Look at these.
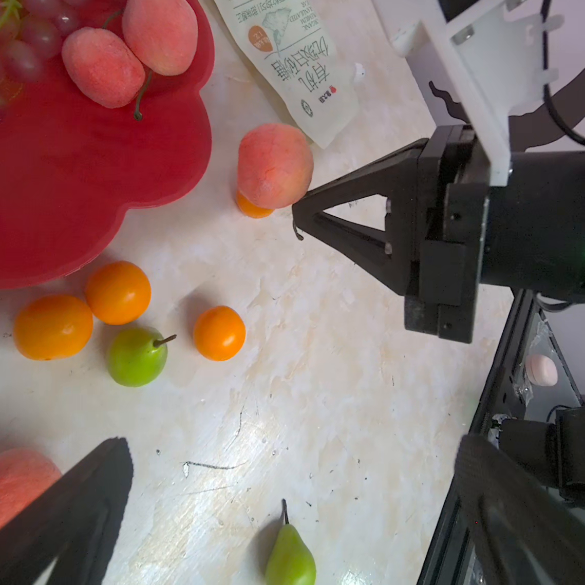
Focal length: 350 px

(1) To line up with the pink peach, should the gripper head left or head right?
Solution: Left
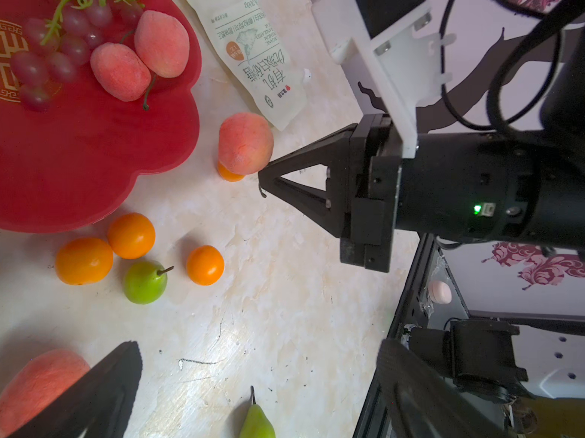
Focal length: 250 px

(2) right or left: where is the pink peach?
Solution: Left
